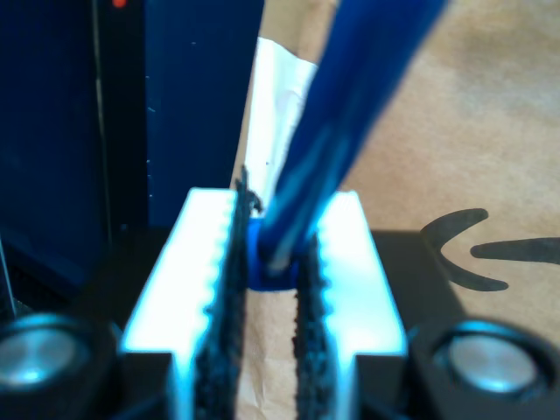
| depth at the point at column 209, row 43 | 353 mm |
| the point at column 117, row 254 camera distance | 85 mm |
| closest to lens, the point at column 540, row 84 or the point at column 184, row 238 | the point at column 184, row 238 |
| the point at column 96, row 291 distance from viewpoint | 75 mm |
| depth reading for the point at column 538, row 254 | 261 mm |
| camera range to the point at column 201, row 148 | 397 mm |
